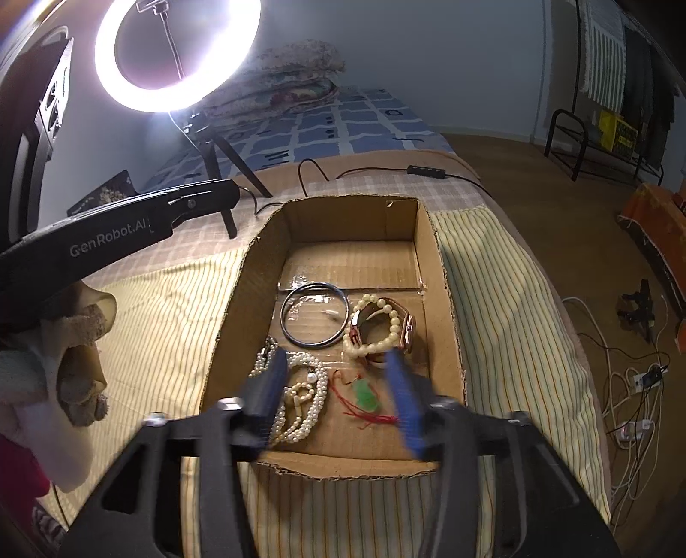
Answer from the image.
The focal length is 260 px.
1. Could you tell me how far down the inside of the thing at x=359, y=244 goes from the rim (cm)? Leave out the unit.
5.5
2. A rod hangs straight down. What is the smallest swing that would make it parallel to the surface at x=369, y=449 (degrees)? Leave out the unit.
87
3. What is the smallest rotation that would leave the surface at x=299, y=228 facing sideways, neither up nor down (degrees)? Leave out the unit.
7
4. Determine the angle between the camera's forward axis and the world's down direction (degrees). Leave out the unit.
41
